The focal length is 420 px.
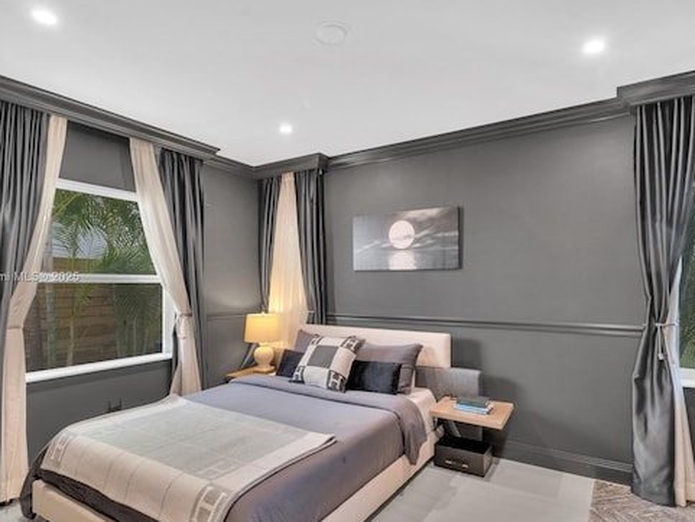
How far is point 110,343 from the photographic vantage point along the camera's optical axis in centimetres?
356

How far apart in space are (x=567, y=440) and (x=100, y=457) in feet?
10.2

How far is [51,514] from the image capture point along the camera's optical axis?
2.28 meters

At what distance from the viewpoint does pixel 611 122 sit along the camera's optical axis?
10.0 ft

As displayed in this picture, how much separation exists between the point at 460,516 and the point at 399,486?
43cm

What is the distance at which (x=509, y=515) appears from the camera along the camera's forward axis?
8.18ft

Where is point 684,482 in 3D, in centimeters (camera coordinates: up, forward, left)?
(-142, 257, -217)

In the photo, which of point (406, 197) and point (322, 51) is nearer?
point (322, 51)

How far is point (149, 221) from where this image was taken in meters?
3.69

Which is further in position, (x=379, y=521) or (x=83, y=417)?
(x=83, y=417)

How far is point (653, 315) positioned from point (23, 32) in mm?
4096

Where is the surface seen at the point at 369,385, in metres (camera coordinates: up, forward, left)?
(-1.00, 3.28, -0.18)

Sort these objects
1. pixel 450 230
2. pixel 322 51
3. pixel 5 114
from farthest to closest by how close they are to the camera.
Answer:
pixel 450 230, pixel 5 114, pixel 322 51

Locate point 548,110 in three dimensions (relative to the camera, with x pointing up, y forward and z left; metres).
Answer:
(1.14, 3.20, -1.54)

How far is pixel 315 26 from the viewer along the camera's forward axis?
2.18 metres

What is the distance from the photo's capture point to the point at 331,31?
7.25ft

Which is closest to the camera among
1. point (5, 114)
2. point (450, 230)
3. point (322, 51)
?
point (322, 51)

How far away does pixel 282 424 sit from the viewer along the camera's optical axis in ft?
8.26

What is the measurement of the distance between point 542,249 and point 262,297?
3010 mm

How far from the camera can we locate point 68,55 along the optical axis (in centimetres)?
247

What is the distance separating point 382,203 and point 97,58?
8.18ft

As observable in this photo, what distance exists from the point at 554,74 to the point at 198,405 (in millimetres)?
3229

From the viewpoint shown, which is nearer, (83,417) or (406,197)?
(83,417)
